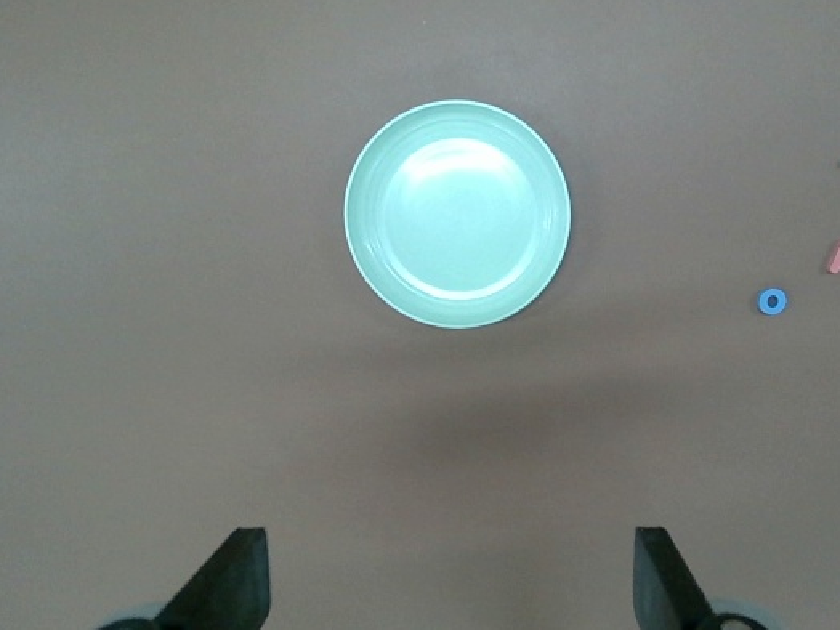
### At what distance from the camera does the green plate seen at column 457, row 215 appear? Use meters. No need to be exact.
0.56 m.

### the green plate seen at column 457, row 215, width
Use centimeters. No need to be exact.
20 cm.

